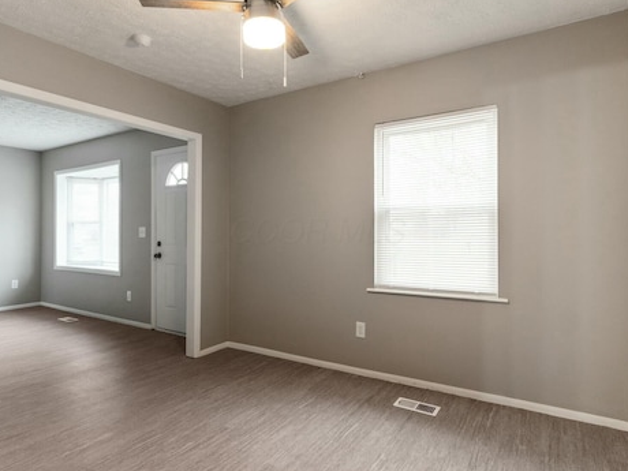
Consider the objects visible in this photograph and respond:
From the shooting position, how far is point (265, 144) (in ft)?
13.3

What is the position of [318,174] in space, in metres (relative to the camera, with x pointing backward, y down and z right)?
(-3.69, -0.58, 0.05)

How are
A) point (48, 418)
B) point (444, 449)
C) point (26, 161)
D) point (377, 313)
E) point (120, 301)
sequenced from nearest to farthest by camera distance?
point (444, 449)
point (48, 418)
point (377, 313)
point (120, 301)
point (26, 161)

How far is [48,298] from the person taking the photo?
6.60 m

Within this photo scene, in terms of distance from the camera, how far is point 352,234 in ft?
11.5

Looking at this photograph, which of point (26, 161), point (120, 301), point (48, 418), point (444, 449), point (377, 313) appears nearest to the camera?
point (444, 449)

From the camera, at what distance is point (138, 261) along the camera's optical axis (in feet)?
17.5

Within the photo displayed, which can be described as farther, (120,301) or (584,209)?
(120,301)

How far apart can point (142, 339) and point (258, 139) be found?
269 cm

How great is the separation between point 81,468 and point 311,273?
2.22 meters

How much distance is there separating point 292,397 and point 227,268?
1.78m

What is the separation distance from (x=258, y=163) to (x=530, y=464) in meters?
3.30

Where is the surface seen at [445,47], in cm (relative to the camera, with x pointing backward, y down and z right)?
(-290, -140, 98)

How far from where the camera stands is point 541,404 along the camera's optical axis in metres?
2.70

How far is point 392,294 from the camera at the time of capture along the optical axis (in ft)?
10.8

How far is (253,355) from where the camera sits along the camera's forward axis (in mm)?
4045

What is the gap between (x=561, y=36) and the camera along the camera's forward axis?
8.51ft

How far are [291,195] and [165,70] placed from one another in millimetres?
1545

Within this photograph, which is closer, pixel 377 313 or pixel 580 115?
pixel 580 115

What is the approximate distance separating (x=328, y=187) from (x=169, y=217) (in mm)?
2361

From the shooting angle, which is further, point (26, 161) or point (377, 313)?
point (26, 161)

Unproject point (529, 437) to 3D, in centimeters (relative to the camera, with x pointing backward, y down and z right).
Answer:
(-239, 122, 130)

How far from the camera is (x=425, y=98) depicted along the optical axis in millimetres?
3112
